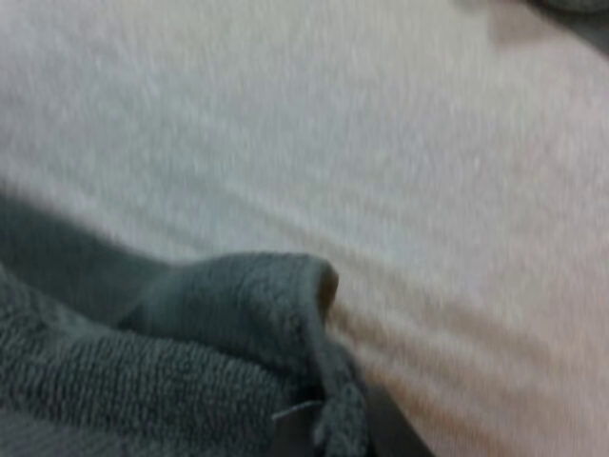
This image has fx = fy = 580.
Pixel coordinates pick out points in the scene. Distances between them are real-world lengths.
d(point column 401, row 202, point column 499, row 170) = 80 millimetres
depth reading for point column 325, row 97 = 452 millimetres
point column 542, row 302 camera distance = 419 millimetres
